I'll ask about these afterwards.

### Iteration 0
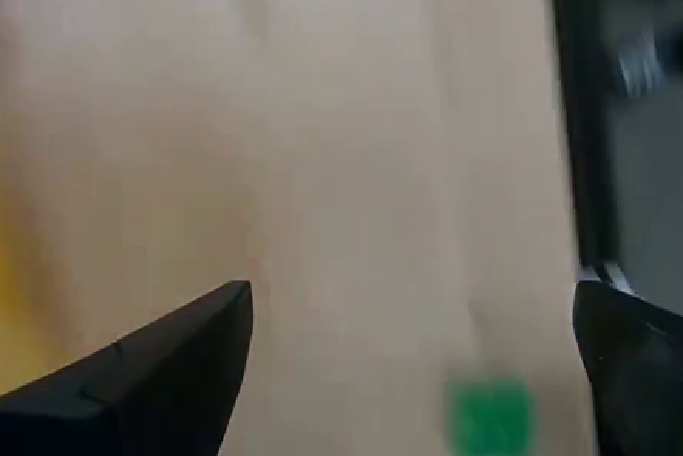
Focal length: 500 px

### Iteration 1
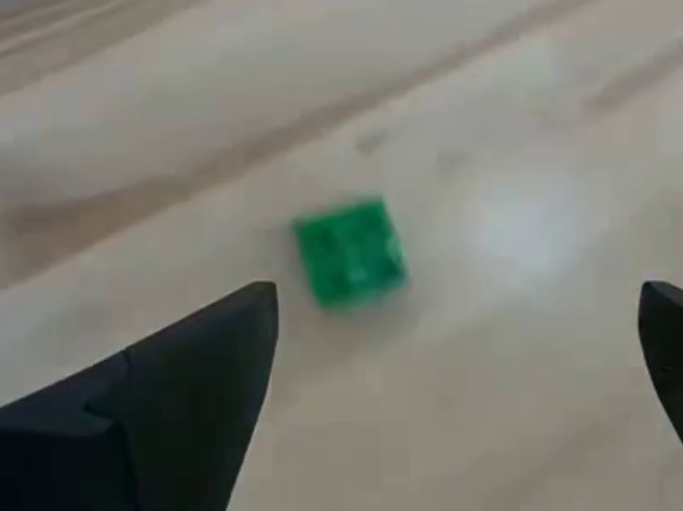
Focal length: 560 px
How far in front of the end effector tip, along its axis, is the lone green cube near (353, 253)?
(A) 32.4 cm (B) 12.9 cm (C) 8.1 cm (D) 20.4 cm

(C) 8.1 cm

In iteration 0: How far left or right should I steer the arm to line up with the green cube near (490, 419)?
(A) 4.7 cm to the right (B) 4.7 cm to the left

(A) 4.7 cm to the right

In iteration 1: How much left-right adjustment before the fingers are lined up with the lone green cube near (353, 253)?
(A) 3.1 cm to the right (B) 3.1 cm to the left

(B) 3.1 cm to the left

